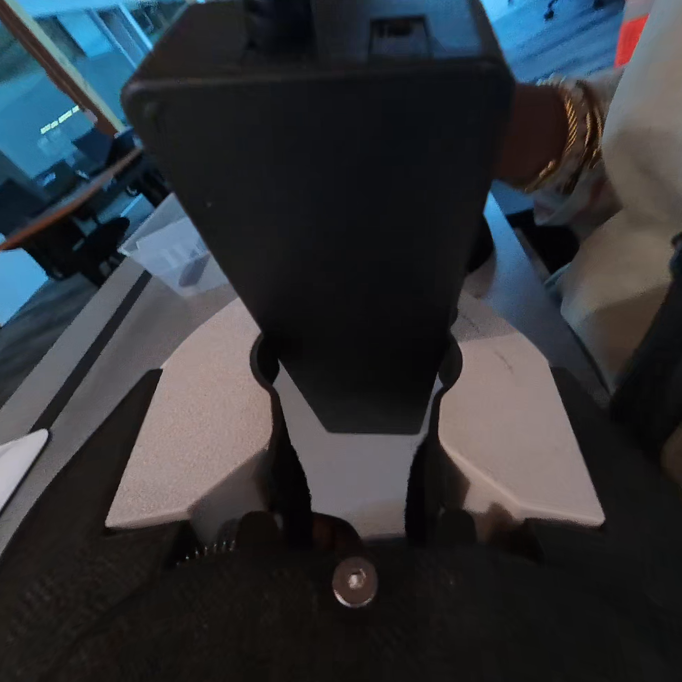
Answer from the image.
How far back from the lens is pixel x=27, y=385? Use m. ~0.635 m.
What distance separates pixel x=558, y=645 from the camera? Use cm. ~4.5 cm.
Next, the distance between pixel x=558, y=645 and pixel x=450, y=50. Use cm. ~6.8 cm.
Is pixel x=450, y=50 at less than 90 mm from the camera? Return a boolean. True
